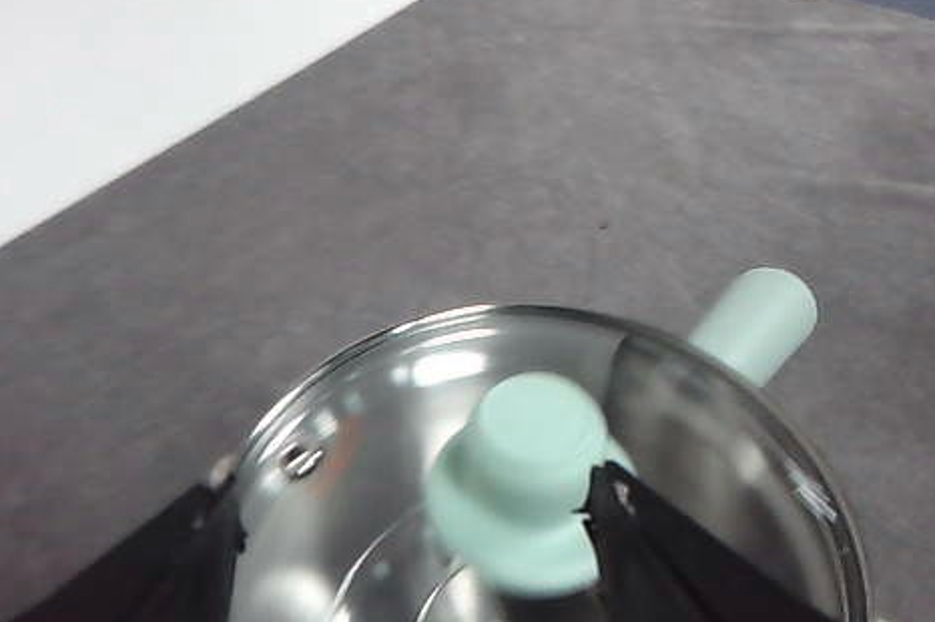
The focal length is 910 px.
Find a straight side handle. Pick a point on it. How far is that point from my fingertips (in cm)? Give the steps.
Where the fingertips would meet: pixel (421, 495), depth ~ 12.3 cm
Straight side handle: pixel (755, 326), depth ~ 31.2 cm
Forward = object depth - fingertip depth = 31.2 - 12.3 = 18.9 cm
Right of the fingertips ~ 11.5 cm
Down from the fingertips ~ -1.3 cm
Straight-line distance = sqrt(forward**2 + right**2 + down**2) = sqrt(18.9**2 + 11.5**2 + (-1.3)**2) = 22.2 cm
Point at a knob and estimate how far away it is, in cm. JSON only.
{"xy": [530, 476], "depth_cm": 19.4}
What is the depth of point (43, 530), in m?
0.400
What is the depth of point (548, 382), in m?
0.209
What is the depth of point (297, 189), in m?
0.583
